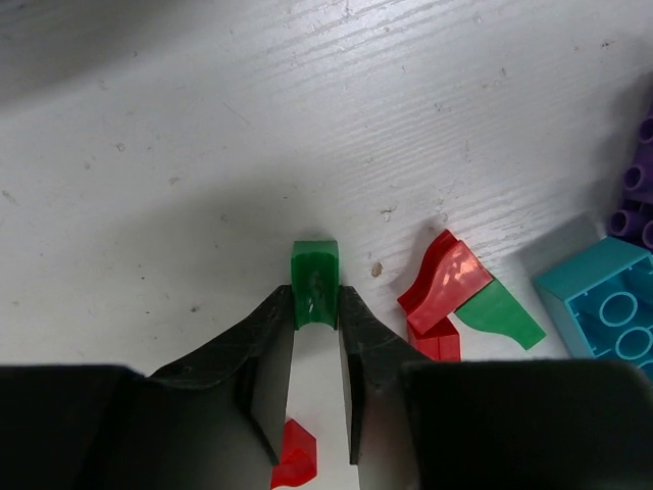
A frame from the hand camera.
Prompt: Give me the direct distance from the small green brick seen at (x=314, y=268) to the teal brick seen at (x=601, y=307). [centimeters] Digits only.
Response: 9.9

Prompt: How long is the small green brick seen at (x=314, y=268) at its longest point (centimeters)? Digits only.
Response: 2.9

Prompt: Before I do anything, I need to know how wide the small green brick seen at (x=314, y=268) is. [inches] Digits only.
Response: 0.6

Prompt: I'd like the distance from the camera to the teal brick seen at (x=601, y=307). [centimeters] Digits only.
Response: 13.5

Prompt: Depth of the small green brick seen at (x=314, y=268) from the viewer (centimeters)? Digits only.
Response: 13.7

